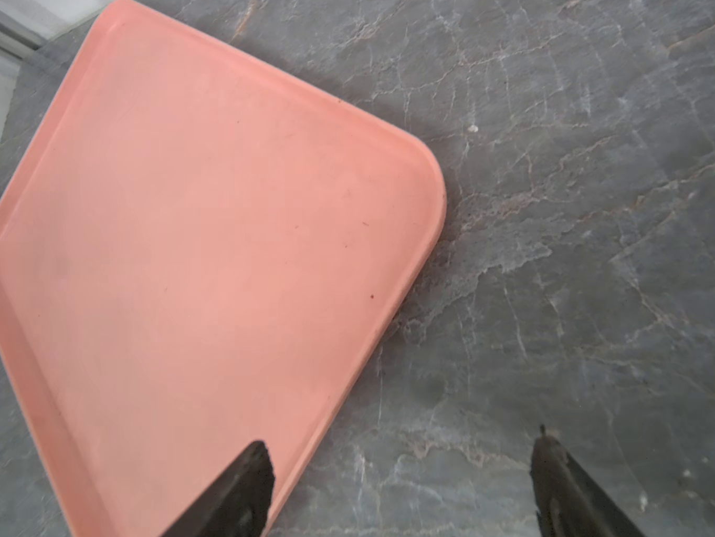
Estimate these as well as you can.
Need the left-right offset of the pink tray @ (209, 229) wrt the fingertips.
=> Left 11.5 cm
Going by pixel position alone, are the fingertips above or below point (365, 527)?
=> Above
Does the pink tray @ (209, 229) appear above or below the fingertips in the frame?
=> Above
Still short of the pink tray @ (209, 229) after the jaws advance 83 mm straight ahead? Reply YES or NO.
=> YES
